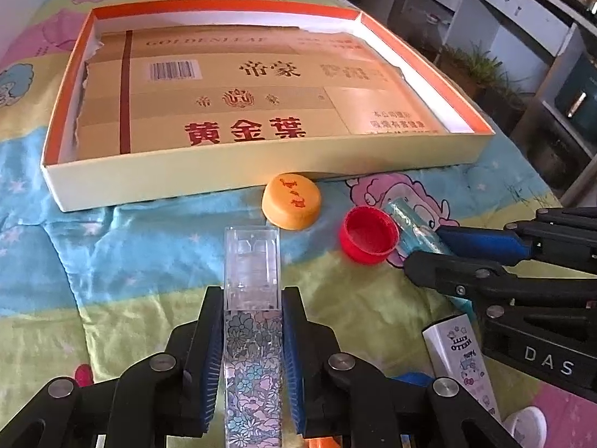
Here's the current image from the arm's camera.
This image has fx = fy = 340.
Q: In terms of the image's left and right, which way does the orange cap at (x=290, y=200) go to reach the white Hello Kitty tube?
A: Right
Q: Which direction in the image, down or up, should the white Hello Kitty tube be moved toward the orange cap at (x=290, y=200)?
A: Up
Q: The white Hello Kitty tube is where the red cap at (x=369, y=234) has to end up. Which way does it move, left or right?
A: Right
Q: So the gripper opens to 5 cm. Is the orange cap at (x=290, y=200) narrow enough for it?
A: Yes
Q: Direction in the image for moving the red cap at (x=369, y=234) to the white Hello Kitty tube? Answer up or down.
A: Down
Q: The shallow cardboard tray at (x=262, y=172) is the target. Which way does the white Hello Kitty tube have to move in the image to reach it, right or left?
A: Left
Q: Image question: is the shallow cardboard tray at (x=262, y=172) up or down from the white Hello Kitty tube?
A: Up
